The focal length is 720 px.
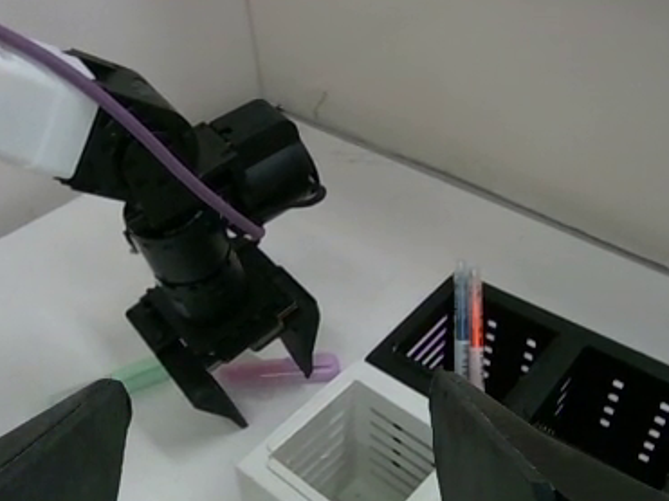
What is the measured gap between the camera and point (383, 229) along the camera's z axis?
760 mm

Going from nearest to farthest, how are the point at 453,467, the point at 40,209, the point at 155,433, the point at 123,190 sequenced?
the point at 453,467 < the point at 123,190 < the point at 155,433 < the point at 40,209

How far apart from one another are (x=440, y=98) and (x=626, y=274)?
0.924 feet

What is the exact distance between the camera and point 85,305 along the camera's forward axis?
68.1cm

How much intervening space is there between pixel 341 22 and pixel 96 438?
0.804 m

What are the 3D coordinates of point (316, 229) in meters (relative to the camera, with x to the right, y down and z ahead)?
(-0.020, -0.021, 0.764)

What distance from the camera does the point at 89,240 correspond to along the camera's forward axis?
0.764 m

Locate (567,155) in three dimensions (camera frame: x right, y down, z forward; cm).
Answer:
(23.4, -9.5, 73.8)

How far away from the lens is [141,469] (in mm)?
531

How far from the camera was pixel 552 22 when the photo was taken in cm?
68.1

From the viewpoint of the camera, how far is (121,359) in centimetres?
62.3

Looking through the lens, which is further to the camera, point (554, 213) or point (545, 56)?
point (554, 213)

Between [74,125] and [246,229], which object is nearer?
[74,125]

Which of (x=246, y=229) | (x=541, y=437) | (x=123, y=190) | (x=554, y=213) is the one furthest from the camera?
(x=554, y=213)

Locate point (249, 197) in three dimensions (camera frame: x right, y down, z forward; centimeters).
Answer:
(-5.3, -3.2, 44.2)

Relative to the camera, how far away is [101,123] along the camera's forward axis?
0.371m

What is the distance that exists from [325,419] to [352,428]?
0.035 meters

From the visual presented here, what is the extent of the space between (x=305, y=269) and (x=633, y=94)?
341 mm

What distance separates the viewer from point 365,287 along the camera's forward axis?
2.261 ft

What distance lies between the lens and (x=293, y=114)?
101.3 centimetres

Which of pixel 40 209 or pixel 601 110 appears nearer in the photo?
pixel 601 110

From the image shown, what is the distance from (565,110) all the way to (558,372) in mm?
369

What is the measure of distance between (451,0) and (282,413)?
453 millimetres
